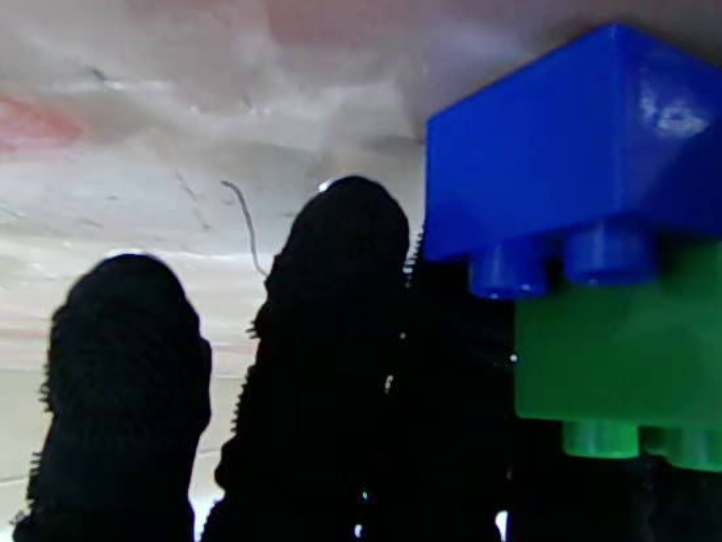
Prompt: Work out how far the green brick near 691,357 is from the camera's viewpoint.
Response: It's roughly 7.2 cm from the lens.

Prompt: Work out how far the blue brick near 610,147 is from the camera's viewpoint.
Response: It's roughly 6.6 cm from the lens.

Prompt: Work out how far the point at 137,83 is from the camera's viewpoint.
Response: It's roughly 8.9 cm from the lens.

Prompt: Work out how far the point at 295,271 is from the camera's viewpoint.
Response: It's roughly 10.0 cm from the lens.

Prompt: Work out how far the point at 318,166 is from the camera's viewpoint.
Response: It's roughly 11.3 cm from the lens.

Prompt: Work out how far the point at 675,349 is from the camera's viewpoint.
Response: It's roughly 7.3 cm from the lens.

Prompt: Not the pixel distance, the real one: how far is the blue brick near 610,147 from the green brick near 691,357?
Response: Straight line: 2.3 cm.

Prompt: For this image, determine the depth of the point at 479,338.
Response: Somewhere near 10.4 cm.

